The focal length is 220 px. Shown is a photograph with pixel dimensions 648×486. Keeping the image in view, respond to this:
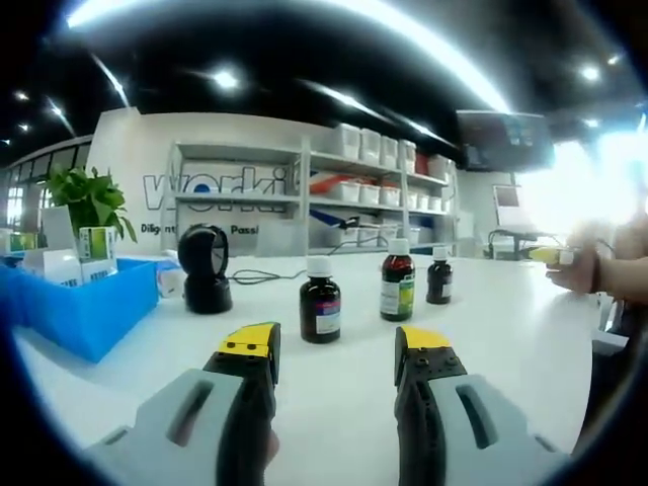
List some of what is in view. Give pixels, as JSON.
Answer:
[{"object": "taller bottle", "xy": [396, 286]}, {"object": "black scanner stand", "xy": [206, 268]}, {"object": "blue bin", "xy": [96, 309]}, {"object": "white table", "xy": [507, 335]}]

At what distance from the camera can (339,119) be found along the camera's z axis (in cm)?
264.5

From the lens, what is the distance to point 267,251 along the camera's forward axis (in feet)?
3.988
